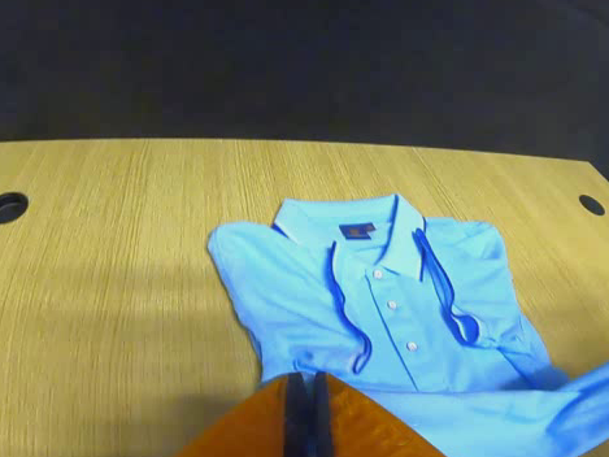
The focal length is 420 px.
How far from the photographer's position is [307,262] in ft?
1.28

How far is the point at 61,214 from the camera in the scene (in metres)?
0.39

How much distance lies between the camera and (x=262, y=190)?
475 mm

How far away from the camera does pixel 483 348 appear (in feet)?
1.12

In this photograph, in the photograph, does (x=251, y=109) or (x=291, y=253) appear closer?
(x=291, y=253)

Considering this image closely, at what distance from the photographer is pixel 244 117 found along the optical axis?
480 mm

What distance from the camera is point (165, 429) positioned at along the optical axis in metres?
0.25

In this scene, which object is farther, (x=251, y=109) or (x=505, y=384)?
(x=251, y=109)

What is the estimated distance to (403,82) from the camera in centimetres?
46.5

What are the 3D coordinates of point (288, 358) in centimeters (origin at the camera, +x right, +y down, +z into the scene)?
(-1.2, 11.5, 30.9)

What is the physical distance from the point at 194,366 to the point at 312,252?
0.561ft

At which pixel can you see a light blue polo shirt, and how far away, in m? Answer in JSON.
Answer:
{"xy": [386, 310], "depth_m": 0.364}

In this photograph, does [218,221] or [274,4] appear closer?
[274,4]

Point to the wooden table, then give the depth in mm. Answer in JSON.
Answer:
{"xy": [61, 349], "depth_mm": 280}

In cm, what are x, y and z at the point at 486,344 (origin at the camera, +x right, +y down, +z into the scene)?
(16.5, 12.1, 33.9)

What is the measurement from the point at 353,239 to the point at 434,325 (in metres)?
0.13

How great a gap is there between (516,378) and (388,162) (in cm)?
35.5

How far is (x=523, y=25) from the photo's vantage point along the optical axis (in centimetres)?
38.2

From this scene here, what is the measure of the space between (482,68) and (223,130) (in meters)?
0.34
